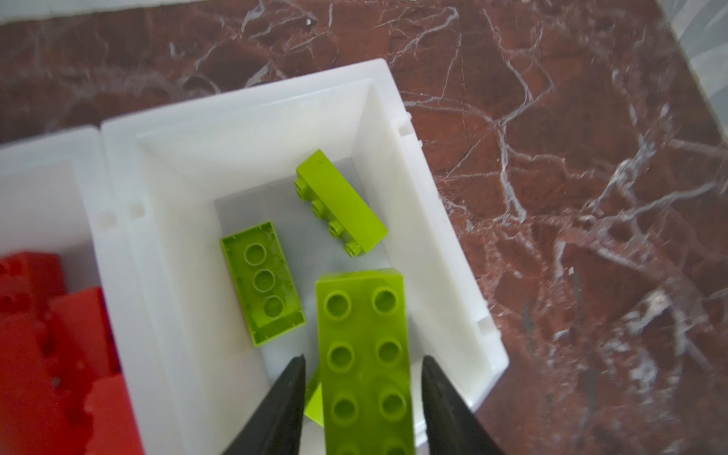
> Would `dist(the green lego near [339, 206]) > dist(the lime brick near [362, 318])` evaluate to true, with dist measured from the camera?
1) yes 2) no
1
> A rope from the camera is just long enough to reach the lime brick near [362, 318]. Would it reach the green lego near [339, 206] too?
1) yes 2) no
2
> If a level laser beam moves downward across the image from its top, which of the lime brick near [362, 318] or the green lego near [339, 206] does it cross first?
1) the lime brick 2) the green lego
2
